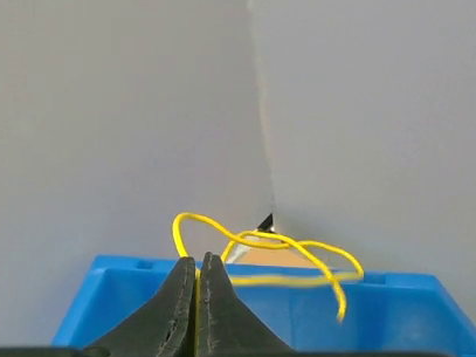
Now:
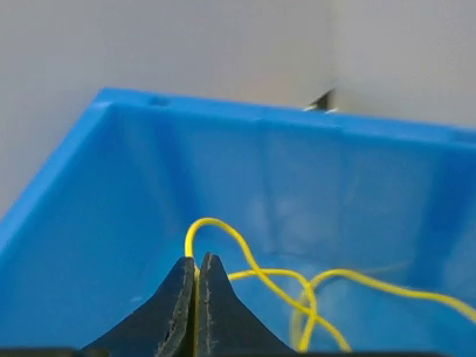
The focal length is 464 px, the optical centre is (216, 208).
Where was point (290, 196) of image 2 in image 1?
hidden
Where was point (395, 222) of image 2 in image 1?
[335, 339]
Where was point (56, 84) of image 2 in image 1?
[61, 261]
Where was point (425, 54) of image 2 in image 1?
[338, 191]
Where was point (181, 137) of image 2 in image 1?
hidden
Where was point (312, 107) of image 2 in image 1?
[256, 231]
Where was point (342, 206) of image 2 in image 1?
[294, 330]
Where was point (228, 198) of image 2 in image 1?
hidden
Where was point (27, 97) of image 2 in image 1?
[39, 276]
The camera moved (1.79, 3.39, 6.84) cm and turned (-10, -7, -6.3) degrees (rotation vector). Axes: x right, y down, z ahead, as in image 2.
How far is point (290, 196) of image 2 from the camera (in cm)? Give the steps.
Same point in image 1: hidden, so can't triangulate
Depth ≈ 23.7 cm
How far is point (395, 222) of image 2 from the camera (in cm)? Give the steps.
Same point in image 1: (335, 339)
Lens distortion: small
Corrected for the turn = (335, 339) rotated by (10, 7, 6.3) degrees = (381, 273)
Shift in y = 273 - 222 = 51 px
Pixels from centre = 273 - 208 = 65 px
Depth = (focal length · move down - pixels from centre · move ahead) / shift = (464 · 3.39 - 65 · 6.84) / 51 = (1572.96 - 444.6) / 51 = 1128.36 / 51 = 22.1 cm
